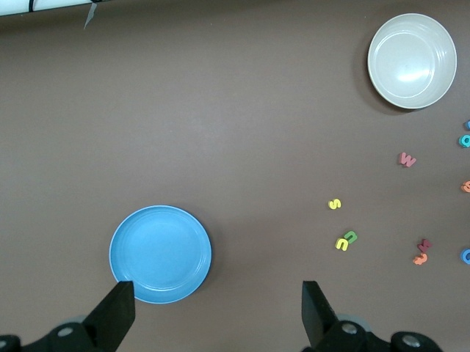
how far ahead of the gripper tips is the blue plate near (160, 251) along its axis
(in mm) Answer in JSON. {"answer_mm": 405}
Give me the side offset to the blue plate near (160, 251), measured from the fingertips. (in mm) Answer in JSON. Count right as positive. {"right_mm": -147}
